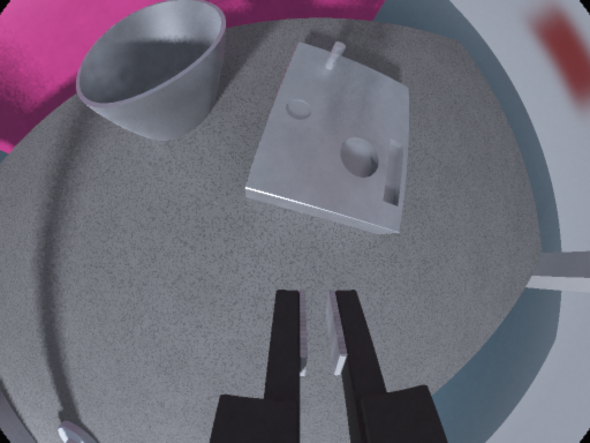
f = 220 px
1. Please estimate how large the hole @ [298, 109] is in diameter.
22 mm.
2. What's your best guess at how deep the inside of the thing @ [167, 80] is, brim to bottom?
89 mm.
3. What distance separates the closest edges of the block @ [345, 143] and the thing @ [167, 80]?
53 mm.
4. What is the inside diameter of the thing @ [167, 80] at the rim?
122 mm.
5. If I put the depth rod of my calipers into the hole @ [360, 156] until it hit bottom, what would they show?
12 mm.
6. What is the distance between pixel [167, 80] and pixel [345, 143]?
209 mm.
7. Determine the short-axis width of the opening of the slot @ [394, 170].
17 mm.
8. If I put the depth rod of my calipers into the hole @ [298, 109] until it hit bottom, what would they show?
3 mm.
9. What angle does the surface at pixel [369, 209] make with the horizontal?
0 degrees.
